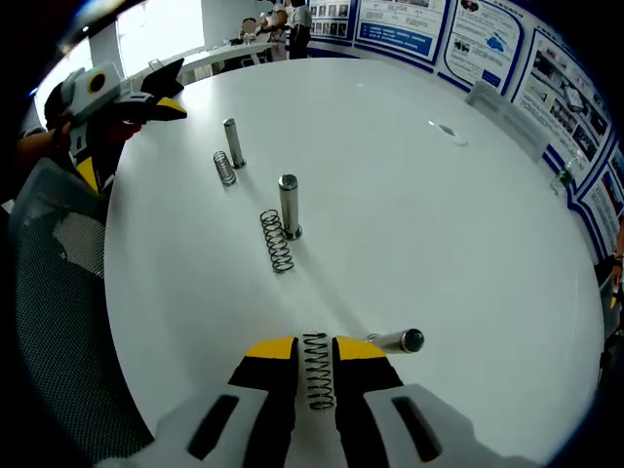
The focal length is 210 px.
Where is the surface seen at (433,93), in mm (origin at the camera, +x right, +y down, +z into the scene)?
(416, -524, 496)

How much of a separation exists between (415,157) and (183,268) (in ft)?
0.959

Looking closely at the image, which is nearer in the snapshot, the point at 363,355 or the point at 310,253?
the point at 363,355

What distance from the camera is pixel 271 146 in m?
0.225

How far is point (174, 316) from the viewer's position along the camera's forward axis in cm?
12.2

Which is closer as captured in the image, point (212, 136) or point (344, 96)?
point (212, 136)

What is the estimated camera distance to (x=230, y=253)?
15.2 centimetres

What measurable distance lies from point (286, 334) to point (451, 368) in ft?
0.431

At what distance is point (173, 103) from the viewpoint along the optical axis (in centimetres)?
15.8

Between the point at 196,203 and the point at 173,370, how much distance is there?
153mm

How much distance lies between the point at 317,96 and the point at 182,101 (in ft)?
1.144

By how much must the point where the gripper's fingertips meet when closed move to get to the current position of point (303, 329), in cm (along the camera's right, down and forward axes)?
(-1.2, -0.4, 0.2)

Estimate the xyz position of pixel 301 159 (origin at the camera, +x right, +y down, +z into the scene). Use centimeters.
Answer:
(-1.5, -9.0, 21.4)

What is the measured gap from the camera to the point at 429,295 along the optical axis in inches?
5.59

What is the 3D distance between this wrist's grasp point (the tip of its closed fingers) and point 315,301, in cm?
2.4

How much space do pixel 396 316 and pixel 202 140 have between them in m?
0.313

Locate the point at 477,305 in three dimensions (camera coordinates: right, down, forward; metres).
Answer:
(0.146, 0.058, 0.137)

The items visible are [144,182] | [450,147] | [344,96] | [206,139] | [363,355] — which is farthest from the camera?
[344,96]

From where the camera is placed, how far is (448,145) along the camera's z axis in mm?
273

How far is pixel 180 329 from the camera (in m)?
0.118

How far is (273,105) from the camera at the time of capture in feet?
0.966

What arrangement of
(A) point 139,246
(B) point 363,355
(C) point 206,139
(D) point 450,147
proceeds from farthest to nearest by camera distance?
(D) point 450,147 → (C) point 206,139 → (A) point 139,246 → (B) point 363,355

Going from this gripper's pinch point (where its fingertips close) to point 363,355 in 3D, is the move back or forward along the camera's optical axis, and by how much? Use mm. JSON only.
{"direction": "back", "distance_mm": 42}

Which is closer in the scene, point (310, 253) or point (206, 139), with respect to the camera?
point (310, 253)

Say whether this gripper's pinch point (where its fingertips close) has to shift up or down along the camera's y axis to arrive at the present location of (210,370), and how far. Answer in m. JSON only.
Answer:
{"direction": "down", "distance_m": 0.026}

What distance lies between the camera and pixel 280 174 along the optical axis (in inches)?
7.87

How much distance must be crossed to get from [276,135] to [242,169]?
0.076m
